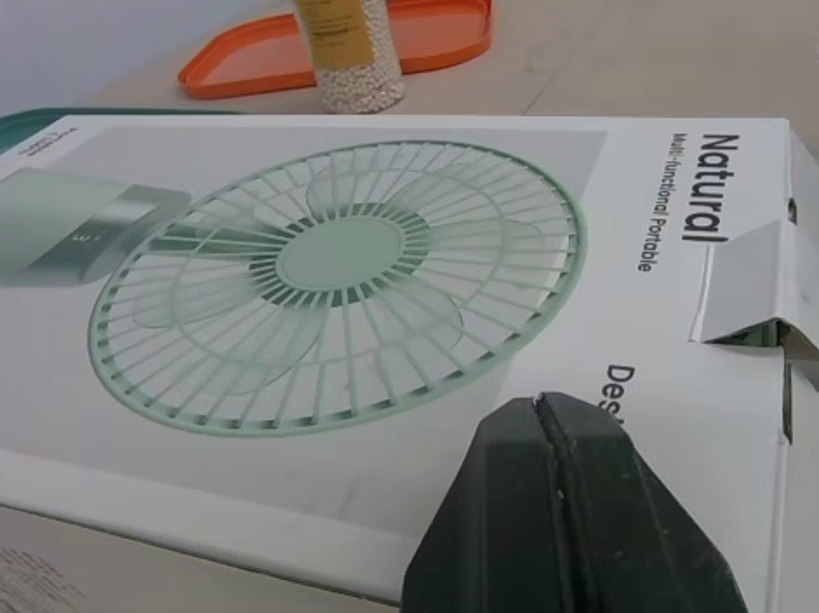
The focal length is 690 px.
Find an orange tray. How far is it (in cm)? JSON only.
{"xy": [440, 30], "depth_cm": 57.8}
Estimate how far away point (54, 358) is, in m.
0.148
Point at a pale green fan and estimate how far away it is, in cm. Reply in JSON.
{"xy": [336, 290], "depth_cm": 15.2}
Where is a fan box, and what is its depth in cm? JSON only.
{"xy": [239, 334], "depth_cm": 14.6}
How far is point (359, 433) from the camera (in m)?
0.120
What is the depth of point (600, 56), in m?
0.475
